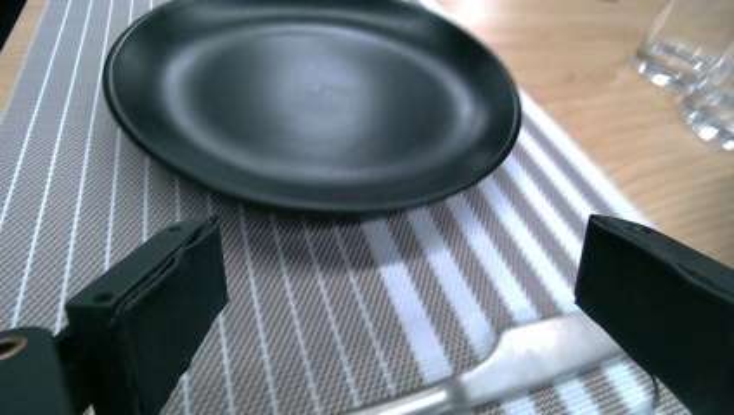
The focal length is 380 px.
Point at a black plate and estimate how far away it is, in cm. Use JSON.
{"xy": [312, 95], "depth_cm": 21.8}
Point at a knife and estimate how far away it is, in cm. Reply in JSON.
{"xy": [520, 363], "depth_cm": 13.6}
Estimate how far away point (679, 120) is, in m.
0.271
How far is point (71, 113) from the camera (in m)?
0.190
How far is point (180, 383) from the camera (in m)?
0.120
